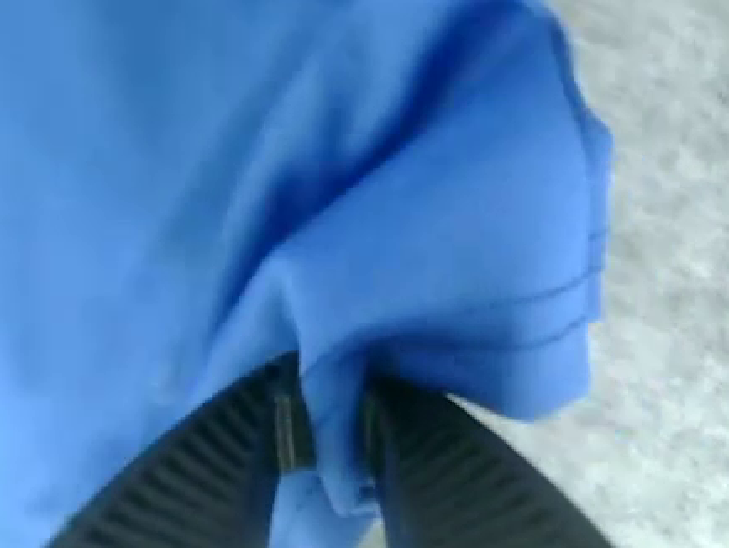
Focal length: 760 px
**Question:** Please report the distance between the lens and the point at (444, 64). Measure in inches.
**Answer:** 4.3 inches.

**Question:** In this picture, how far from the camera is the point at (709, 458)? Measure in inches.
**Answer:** Depth: 6.0 inches.

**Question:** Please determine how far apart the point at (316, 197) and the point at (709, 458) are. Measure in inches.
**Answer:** My estimate is 3.7 inches.

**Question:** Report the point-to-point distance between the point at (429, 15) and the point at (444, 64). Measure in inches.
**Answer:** I get 0.3 inches.

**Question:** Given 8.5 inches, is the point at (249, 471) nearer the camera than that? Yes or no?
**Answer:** yes

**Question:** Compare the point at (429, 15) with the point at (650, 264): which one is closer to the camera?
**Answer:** I'd say the point at (429, 15).

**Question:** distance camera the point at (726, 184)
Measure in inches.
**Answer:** It's roughly 4.8 inches from the lens.

